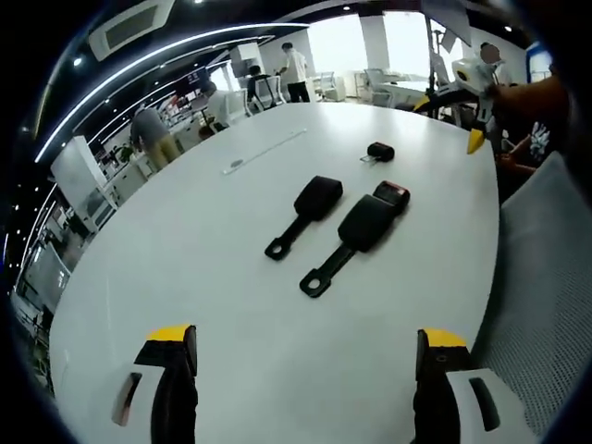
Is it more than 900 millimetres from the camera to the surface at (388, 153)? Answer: No.
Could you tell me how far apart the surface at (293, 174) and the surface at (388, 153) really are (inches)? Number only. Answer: 8.2
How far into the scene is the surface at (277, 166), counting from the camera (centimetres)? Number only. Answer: 43.5
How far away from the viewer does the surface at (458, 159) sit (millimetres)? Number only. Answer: 354
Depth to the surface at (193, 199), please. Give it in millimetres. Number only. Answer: 421
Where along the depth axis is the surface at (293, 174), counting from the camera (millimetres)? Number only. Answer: 396
